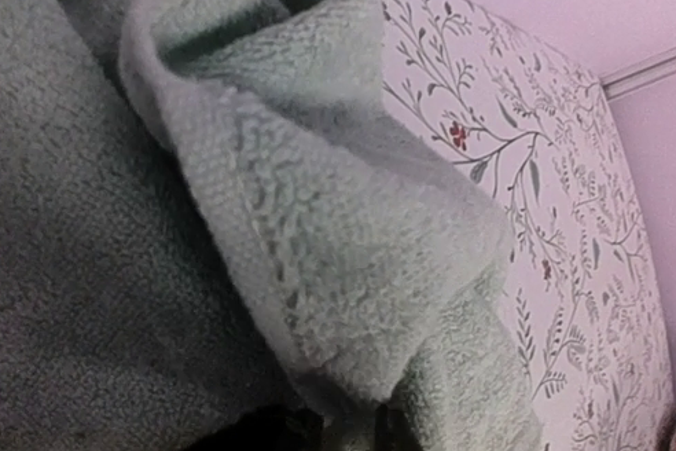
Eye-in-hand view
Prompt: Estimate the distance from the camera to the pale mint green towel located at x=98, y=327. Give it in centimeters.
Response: 8.5 cm

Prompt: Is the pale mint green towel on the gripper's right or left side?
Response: left

